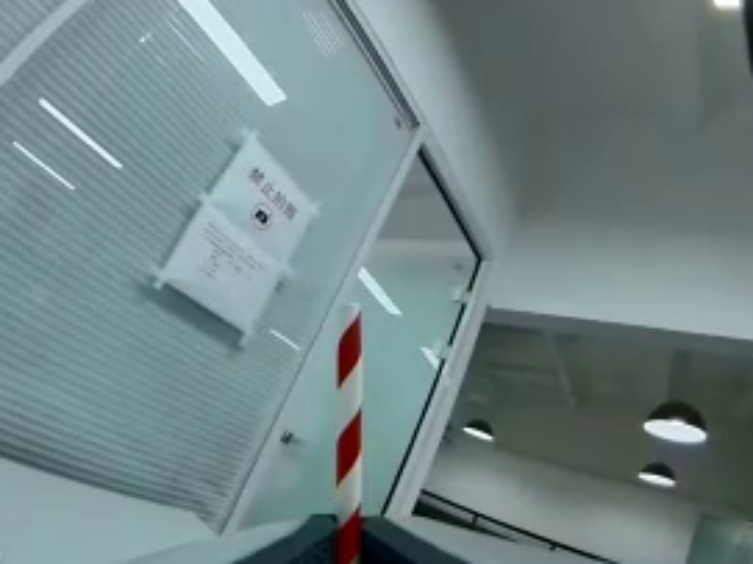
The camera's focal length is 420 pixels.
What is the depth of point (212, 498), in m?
1.165
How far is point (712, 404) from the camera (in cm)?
421.0
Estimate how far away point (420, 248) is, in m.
1.909
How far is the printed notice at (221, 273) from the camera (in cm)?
113.0
